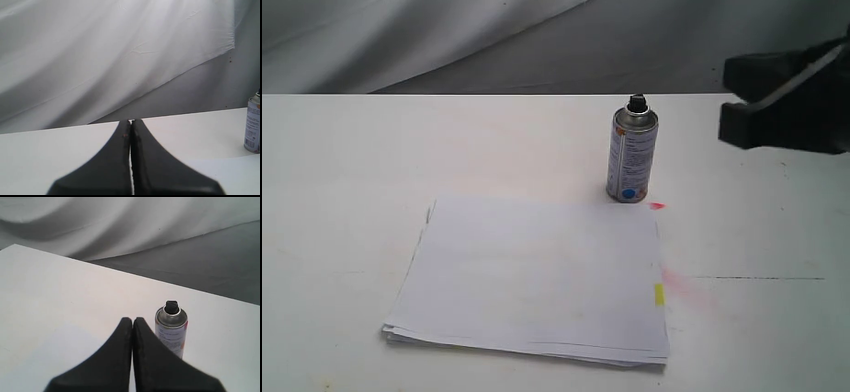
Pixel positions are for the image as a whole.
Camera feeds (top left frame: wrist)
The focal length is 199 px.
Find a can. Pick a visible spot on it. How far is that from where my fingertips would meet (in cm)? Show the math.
Where the fingertips would meet: pixel (132, 141), depth ≈ 12.0 cm
Can: pixel (253, 126), depth ≈ 50.6 cm
Ahead = object depth - fingertip depth = 50.6 - 12.0 = 38.6 cm
Right of the fingertips ≈ 31.0 cm
Down from the fingertips ≈ 6.5 cm
Distance = √(ahead² + right² + down²) = √(38.6² + 31.0² + 6.5²) = 49.9 cm
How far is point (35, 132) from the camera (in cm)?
69.8
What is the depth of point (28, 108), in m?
0.855
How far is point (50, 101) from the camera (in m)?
0.863
